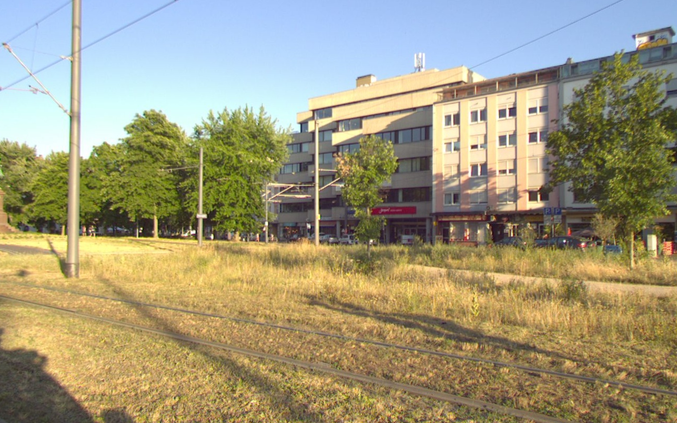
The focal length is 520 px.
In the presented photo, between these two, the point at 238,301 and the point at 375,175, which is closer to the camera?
the point at 238,301

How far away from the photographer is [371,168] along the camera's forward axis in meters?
17.0

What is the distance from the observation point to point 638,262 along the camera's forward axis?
57.6 ft

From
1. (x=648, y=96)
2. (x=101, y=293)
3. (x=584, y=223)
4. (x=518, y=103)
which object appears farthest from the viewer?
(x=518, y=103)

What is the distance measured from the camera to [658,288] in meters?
13.7

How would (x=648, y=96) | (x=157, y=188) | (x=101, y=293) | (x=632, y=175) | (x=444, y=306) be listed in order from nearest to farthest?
(x=444, y=306)
(x=101, y=293)
(x=632, y=175)
(x=648, y=96)
(x=157, y=188)

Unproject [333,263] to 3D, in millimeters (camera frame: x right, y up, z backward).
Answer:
(-206, -1883, -19439)

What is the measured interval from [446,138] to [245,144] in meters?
23.2

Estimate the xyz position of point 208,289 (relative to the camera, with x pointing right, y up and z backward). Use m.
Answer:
(-3.47, -2.02, -13.93)

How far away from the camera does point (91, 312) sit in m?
10.1

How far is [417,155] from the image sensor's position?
69586 millimetres

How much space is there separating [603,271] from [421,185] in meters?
52.2

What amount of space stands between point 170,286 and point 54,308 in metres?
4.10

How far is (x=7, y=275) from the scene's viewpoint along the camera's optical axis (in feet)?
63.3

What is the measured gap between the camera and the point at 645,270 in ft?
54.2

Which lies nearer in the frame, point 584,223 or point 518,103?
point 584,223

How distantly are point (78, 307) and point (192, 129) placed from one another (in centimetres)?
5502

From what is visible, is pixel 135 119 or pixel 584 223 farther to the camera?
pixel 135 119

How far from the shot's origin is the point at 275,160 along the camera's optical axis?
64.4 meters

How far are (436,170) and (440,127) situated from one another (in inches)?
193

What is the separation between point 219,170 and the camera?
59.6m

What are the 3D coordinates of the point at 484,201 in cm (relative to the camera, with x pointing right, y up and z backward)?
(1585, 105, -5743)

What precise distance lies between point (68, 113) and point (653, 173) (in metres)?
18.4
